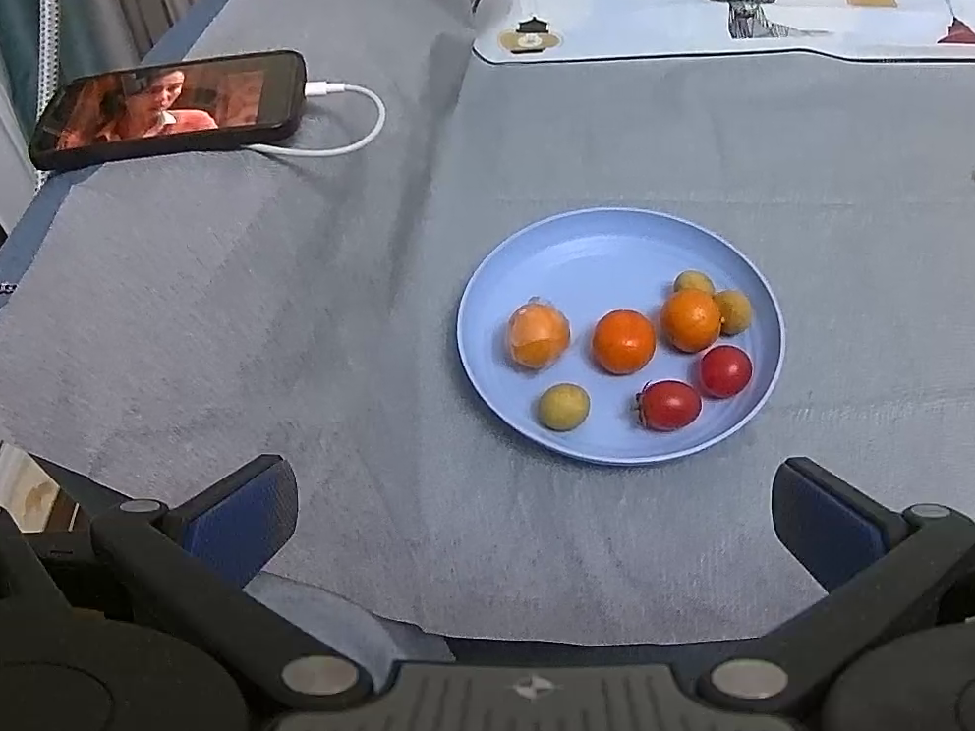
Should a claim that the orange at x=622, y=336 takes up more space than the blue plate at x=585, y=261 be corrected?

yes

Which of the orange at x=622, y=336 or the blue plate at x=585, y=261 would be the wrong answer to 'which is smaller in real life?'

the blue plate

